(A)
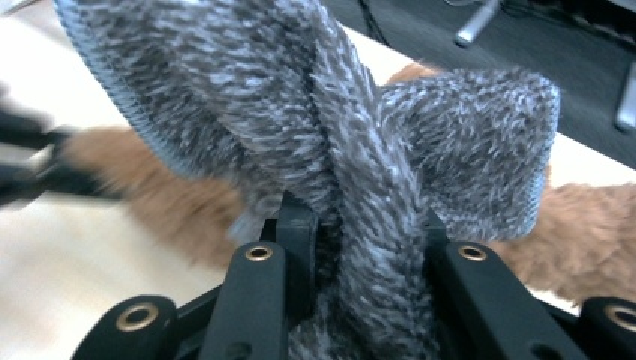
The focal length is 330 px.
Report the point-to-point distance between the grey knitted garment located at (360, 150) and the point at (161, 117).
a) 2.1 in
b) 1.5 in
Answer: a
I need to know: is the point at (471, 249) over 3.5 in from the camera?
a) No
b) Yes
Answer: a
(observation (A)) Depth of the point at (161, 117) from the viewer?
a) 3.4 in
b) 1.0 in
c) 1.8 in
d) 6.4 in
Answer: a
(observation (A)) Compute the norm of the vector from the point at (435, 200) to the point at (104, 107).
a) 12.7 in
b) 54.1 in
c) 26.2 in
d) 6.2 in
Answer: a
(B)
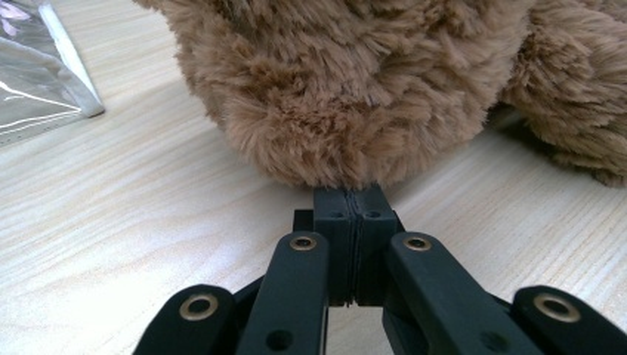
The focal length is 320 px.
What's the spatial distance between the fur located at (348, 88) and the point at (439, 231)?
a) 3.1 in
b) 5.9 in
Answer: a
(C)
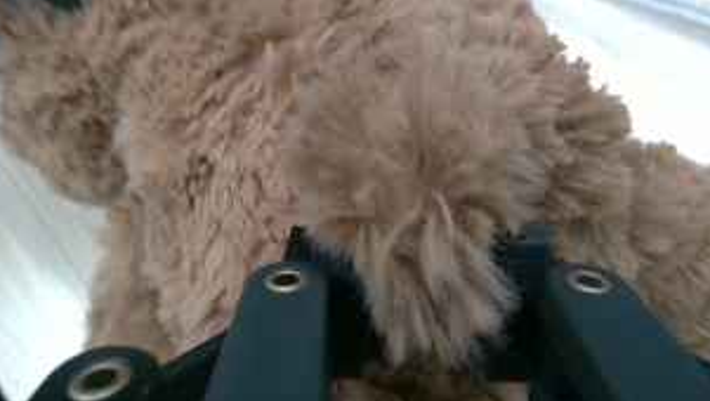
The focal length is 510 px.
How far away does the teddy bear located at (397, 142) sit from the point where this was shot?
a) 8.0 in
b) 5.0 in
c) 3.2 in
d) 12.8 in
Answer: c
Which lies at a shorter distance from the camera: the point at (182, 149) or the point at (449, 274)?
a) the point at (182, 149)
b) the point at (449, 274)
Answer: b
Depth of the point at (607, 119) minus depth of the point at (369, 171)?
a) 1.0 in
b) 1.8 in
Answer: a
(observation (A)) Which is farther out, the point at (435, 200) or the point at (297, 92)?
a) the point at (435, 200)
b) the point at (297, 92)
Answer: a
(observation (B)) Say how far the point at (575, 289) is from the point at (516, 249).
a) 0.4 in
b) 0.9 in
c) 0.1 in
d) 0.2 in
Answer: b
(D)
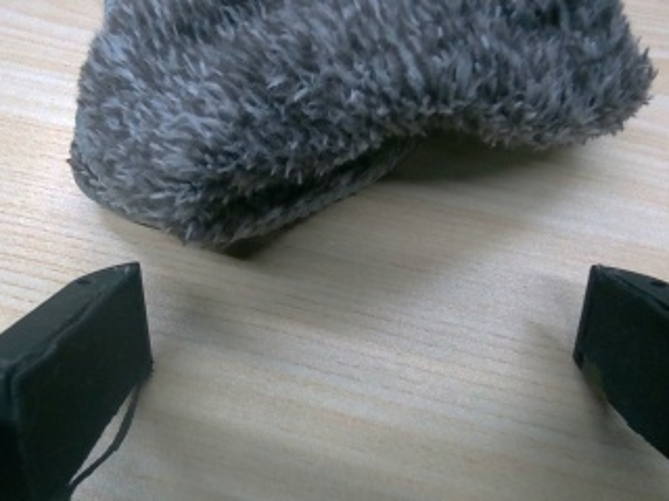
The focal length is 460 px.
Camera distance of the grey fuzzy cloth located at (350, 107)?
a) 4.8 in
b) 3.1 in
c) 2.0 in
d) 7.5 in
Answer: b
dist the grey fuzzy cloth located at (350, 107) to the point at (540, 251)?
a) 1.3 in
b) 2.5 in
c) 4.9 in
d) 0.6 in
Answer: b
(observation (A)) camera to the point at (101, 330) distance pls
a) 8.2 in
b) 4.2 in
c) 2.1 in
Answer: c
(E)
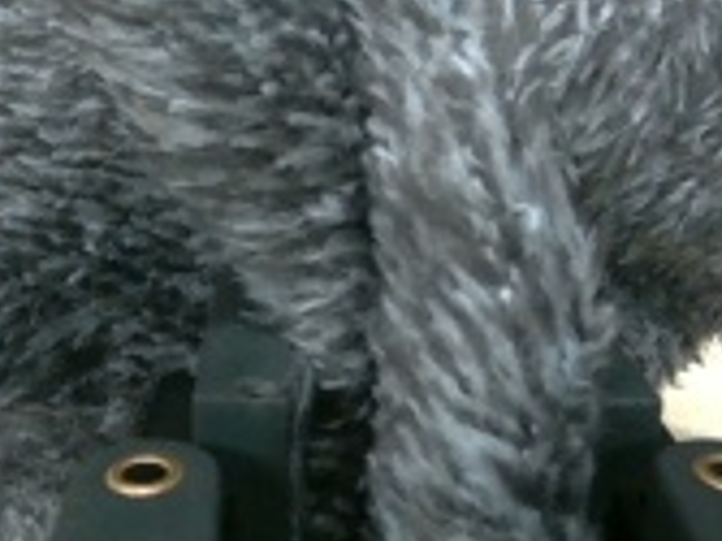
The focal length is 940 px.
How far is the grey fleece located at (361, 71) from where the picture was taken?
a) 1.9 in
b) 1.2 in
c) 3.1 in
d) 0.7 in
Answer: c
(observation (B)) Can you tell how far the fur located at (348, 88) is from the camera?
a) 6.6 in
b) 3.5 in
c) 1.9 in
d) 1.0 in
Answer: b
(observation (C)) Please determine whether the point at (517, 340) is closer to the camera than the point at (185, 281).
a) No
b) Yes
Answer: b
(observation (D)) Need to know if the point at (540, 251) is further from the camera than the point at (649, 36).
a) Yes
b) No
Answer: b
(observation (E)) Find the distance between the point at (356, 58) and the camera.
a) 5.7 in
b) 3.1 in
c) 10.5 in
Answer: b
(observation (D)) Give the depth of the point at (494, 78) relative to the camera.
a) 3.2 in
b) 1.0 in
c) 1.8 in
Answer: a
